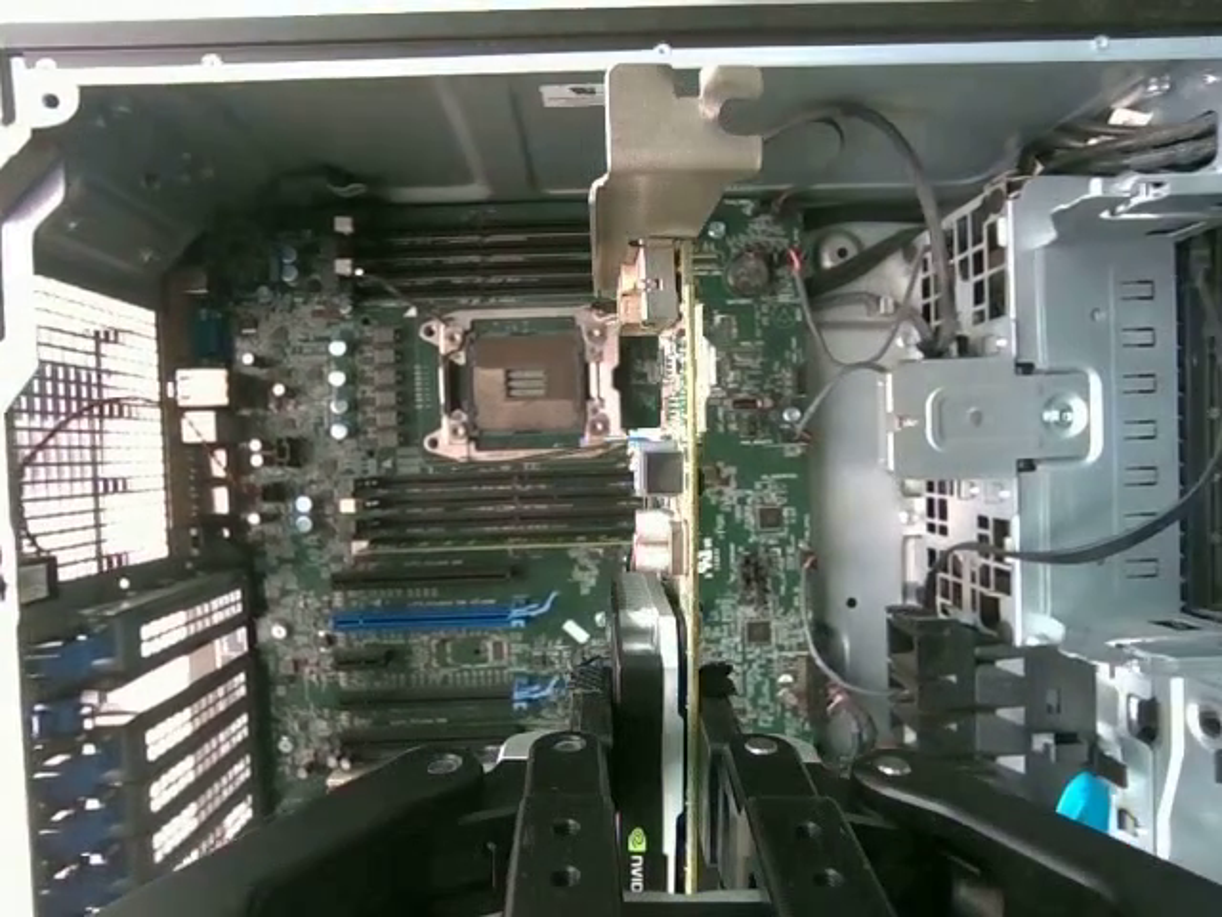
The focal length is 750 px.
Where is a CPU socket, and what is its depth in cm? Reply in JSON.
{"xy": [524, 373], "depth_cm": 38.0}
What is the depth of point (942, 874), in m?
0.093
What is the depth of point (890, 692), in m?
0.342
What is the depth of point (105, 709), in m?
0.273
